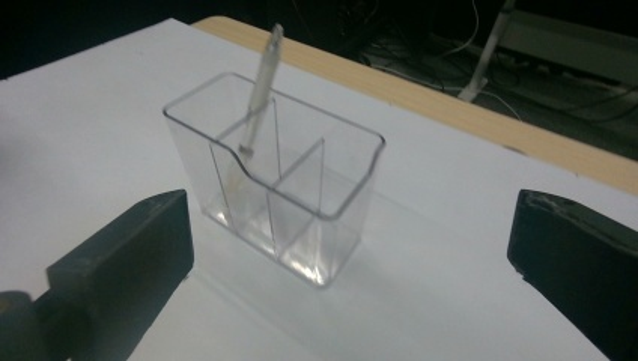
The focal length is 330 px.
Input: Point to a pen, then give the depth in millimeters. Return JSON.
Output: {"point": [259, 91], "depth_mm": 222}
